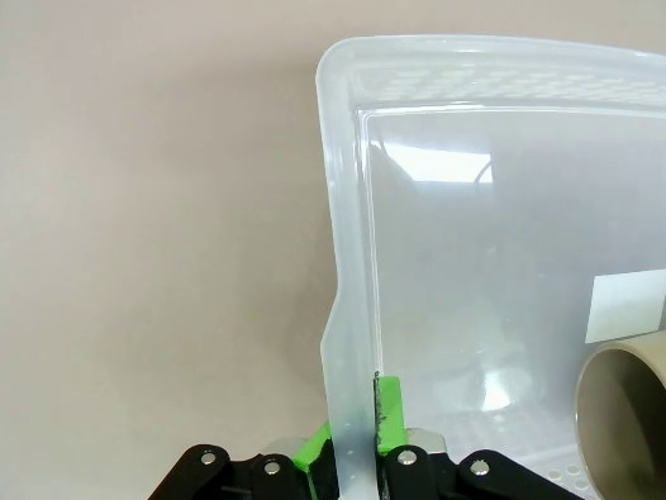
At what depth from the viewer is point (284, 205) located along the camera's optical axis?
8.24 inches

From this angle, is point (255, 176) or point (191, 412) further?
point (191, 412)

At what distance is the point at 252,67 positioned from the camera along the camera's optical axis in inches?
7.54

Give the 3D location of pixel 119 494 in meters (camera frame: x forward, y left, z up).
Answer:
(0.284, 0.162, -0.180)

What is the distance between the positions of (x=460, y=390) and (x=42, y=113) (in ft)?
0.864

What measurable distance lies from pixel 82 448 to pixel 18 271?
0.134m

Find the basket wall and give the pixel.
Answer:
(348, 276)

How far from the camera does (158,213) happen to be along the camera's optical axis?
0.216 meters

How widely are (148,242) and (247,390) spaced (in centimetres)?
9.6

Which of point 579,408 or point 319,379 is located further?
point 319,379

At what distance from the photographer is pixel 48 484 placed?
0.294 meters

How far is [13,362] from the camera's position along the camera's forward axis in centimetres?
25.7

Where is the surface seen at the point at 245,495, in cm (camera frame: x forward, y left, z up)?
(9.8, 2.2, -5.8)

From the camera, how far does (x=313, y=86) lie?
0.633 ft

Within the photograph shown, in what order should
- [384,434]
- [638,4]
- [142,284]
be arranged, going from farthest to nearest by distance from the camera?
[142,284] > [638,4] > [384,434]

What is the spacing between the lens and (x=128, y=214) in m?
0.217

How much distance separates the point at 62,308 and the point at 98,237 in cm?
5.6

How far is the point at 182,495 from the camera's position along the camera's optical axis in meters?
0.087
